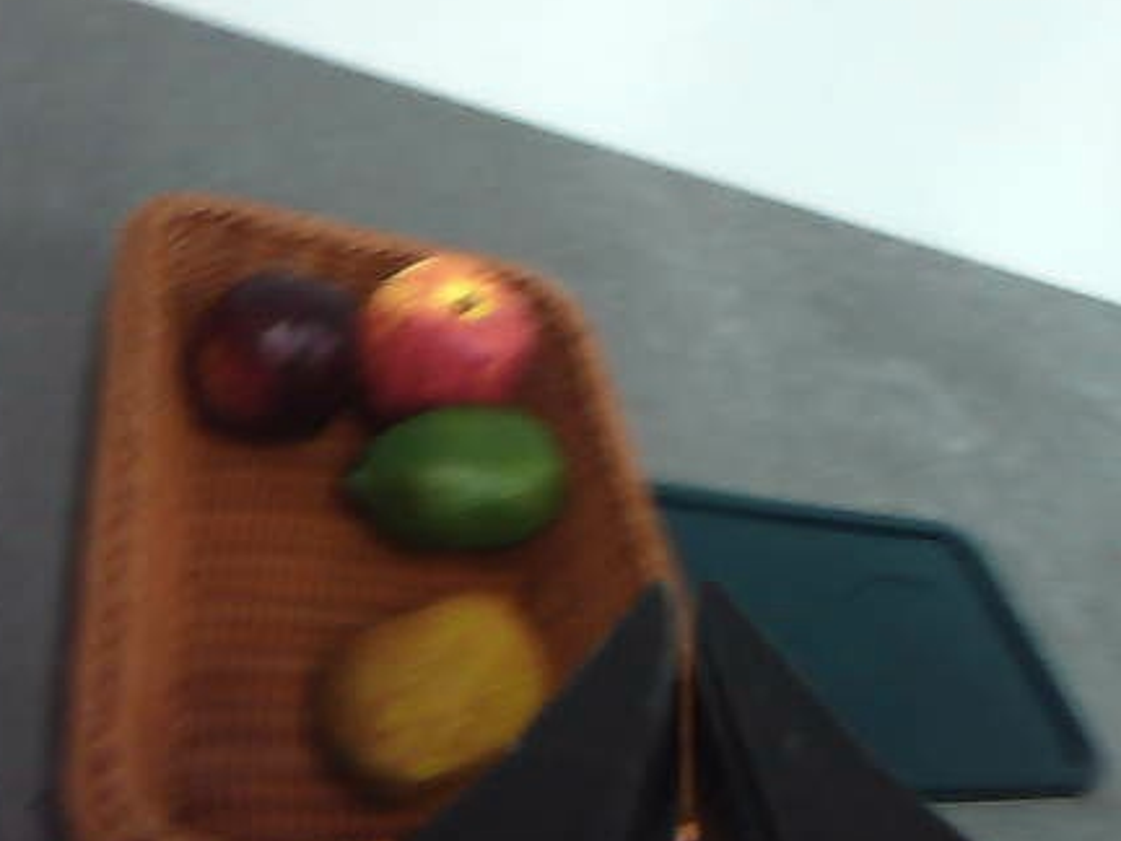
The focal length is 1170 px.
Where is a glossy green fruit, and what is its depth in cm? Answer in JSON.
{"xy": [463, 478], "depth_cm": 43.4}
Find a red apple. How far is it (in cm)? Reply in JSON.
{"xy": [452, 336], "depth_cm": 46.5}
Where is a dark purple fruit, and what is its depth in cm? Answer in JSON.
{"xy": [271, 356], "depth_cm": 43.3}
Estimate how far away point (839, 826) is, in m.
0.08
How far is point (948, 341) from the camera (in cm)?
89.0
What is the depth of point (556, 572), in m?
0.46
